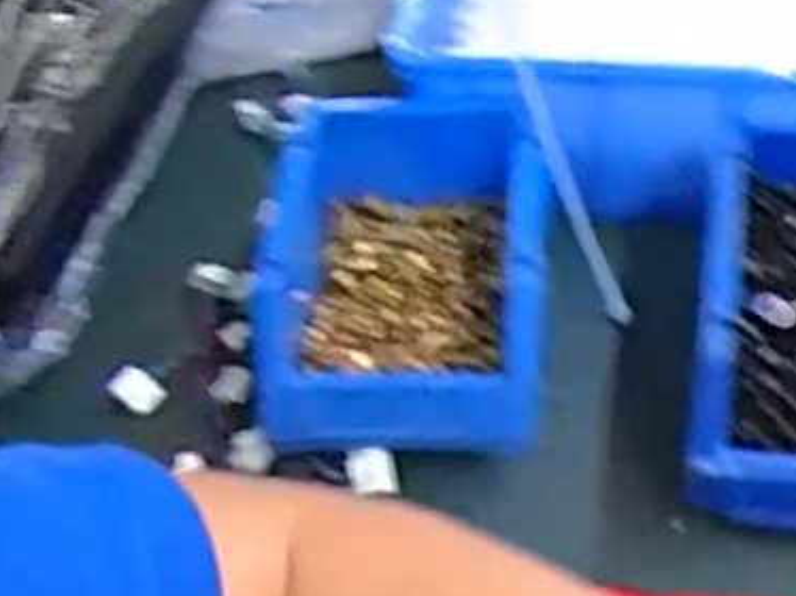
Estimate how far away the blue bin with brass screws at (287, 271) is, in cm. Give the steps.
Edge pixels: (400, 100), (400, 449)
Physical size ≈ 14.3 cm
Apparent size = 449 - 100 = 349 px
Focal length ≈ 1360 px
Depth = focal length * physical size / apparent size = 1360 * 14.3 / 349 = 55.7 cm
